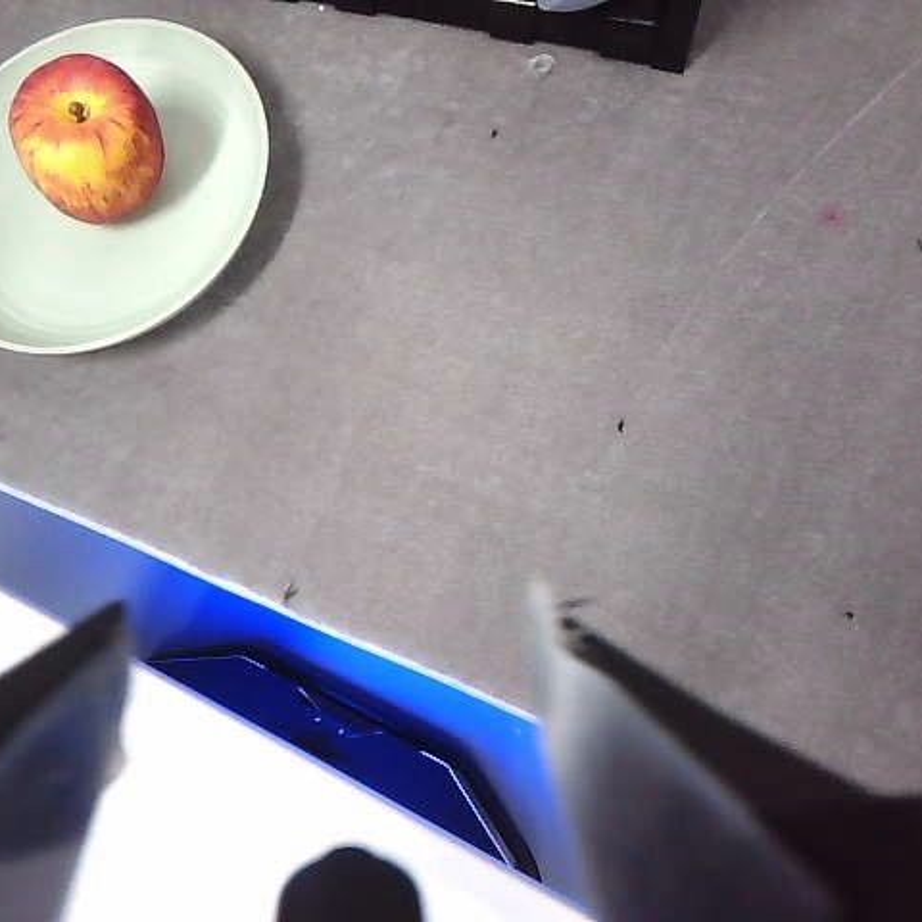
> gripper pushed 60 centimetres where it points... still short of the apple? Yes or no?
no
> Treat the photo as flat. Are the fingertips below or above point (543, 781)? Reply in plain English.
In the photo, the fingertips are above point (543, 781).
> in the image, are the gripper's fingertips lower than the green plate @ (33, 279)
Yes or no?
Yes.
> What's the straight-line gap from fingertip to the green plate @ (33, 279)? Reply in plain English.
It's 38.2 centimetres.
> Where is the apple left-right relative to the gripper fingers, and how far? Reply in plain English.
Roughly 11.7 centimetres to the left for the apple.
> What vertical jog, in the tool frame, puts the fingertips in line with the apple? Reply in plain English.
The apple is 7.1 centimetres up.
